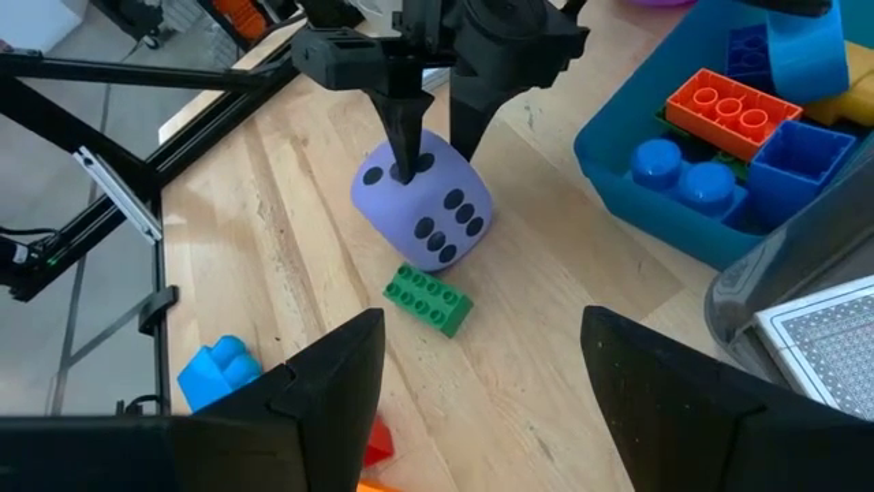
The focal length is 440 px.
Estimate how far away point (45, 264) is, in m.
0.666
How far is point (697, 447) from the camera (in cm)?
6.5
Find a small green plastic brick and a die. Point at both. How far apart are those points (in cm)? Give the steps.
Small green plastic brick: at (426, 298), depth ≈ 32.6 cm
Die: at (429, 213), depth ≈ 30.1 cm
Offset in the image plane ≈ 6.1 cm
Depth offset = 32.6 - 30.1 = 2.5 cm
Distance = √(offset in the image plane² + depth offset²) = √(6.1² + 2.5²) = 6.6 cm
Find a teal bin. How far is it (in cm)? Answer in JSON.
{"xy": [623, 125], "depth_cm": 29.0}
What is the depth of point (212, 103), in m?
0.659
